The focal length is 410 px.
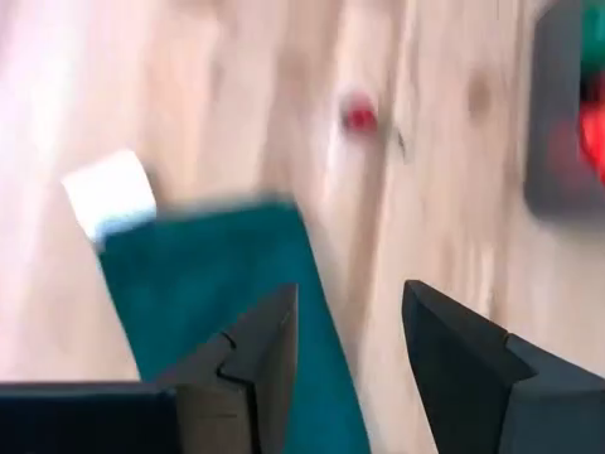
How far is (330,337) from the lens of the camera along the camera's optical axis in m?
0.27

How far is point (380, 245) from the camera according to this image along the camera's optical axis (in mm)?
284

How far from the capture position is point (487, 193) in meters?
0.29

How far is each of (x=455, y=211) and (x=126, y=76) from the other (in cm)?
24.7

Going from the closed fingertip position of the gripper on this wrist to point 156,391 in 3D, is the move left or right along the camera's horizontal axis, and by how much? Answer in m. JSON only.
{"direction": "left", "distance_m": 0.027}

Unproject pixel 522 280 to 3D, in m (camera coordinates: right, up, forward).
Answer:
(0.161, -0.039, 0.290)

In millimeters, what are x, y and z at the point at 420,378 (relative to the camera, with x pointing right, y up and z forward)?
(27, -35, 91)

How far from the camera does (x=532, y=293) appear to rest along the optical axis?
0.29 metres

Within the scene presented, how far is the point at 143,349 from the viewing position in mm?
251

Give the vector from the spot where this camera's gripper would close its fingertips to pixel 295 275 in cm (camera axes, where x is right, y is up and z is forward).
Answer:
(-1.9, -1.2, 15.9)

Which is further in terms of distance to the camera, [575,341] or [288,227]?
[575,341]

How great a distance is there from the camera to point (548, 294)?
291 mm

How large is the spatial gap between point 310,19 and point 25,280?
260mm

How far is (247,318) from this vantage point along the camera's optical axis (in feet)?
0.27

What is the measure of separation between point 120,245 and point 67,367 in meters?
0.09

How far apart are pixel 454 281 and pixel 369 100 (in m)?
0.14

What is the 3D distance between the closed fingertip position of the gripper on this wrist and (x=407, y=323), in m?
0.01

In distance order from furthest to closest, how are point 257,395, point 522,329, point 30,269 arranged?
point 522,329, point 30,269, point 257,395

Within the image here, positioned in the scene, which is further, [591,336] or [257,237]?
[591,336]

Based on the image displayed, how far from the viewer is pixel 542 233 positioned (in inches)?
11.58

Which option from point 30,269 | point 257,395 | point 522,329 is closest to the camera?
point 257,395

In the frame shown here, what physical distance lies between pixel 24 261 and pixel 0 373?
7.0 cm

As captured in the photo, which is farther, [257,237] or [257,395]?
[257,237]

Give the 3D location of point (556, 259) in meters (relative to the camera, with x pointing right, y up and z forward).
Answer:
(0.189, -0.024, 0.294)

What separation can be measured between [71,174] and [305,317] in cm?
17.9

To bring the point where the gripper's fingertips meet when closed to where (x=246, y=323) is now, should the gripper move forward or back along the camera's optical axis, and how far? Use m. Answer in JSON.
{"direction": "back", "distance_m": 0.030}

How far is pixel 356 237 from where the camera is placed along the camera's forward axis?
283 millimetres
